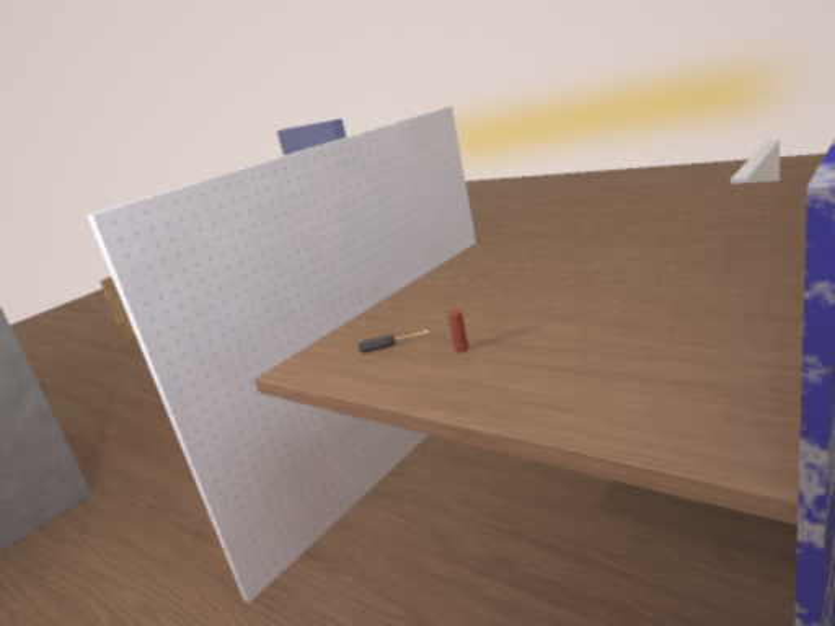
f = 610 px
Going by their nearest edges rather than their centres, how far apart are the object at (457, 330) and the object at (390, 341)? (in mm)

78

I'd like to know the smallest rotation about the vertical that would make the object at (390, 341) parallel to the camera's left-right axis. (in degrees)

8

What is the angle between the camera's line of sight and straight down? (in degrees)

69

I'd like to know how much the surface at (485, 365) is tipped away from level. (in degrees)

0

